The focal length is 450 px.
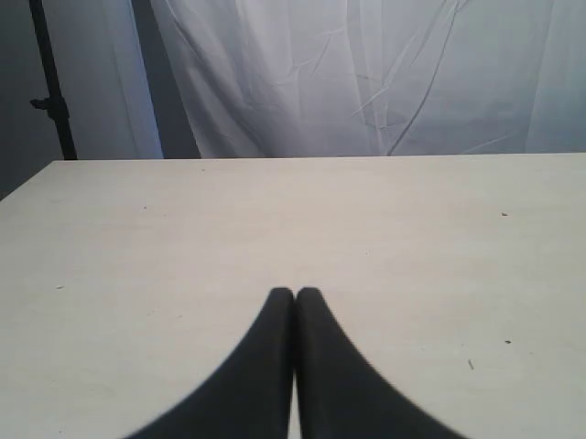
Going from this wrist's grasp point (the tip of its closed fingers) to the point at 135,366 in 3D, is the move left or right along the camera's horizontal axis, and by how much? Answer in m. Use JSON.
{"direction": "left", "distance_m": 0.122}

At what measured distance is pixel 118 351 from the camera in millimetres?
365

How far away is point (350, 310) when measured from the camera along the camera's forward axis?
0.396 meters

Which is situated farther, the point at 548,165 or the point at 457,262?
the point at 548,165

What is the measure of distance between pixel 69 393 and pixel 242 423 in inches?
13.03

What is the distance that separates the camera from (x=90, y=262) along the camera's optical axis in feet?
1.561

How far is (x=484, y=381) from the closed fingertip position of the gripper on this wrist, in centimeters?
26.8

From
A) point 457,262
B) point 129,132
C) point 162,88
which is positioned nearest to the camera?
point 457,262

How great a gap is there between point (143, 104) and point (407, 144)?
1.974 ft

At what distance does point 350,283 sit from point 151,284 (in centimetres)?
19.2

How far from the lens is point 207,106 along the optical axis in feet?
3.064

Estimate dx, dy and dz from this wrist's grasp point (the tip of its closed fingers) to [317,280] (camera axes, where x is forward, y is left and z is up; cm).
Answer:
(31.5, -2.3, -4.7)

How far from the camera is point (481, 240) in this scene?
485mm

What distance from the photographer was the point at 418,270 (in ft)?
1.454

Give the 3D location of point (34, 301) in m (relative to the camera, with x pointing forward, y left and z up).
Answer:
(0.424, 0.239, -0.095)

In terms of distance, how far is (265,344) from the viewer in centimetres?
8.6

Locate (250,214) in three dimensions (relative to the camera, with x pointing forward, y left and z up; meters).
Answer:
(0.553, 0.051, -0.019)

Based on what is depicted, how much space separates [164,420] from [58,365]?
1.150ft

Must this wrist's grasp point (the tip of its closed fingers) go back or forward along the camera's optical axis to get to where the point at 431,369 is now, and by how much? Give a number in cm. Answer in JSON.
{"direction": "forward", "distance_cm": 21.9}

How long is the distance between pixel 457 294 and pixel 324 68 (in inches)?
19.88

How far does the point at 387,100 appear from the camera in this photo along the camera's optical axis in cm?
79.9

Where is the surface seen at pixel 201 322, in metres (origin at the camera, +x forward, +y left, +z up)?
(0.390, 0.077, -0.107)

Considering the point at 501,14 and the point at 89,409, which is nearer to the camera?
the point at 89,409

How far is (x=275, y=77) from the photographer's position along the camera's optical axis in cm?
82.3

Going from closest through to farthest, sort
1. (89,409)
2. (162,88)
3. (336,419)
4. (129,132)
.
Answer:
(336,419)
(89,409)
(162,88)
(129,132)

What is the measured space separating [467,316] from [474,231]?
14.1 cm

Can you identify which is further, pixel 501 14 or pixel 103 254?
pixel 501 14
